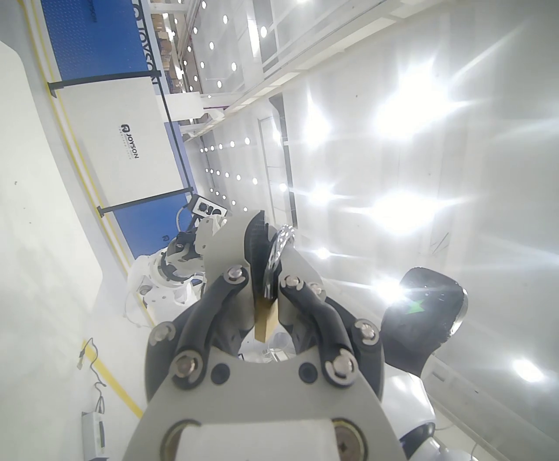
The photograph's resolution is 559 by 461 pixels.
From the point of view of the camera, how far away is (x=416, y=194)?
149.15 inches

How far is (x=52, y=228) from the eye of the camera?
16.30 inches

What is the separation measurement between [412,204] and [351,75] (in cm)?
281.1

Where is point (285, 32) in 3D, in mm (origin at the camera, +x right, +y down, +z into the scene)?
(314, -4411, 4428)

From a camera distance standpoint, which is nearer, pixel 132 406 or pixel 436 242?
pixel 132 406

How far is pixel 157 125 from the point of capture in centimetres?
260.9

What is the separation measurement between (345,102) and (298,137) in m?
1.47

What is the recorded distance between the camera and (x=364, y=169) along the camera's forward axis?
14.460 ft

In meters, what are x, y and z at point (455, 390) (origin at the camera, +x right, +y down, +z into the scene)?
(3.694, 3.204, 3.805)

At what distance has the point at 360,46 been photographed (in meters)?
3.68

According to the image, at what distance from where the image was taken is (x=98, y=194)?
8.459ft

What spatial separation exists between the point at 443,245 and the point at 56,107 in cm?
593.6

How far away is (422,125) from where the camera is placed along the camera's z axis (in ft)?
11.12

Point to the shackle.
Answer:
[279, 249]

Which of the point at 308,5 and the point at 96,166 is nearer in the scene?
the point at 96,166

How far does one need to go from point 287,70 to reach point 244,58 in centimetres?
133.4

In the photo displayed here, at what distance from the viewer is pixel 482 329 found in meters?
3.33

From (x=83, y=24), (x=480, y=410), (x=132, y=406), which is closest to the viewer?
(x=132, y=406)
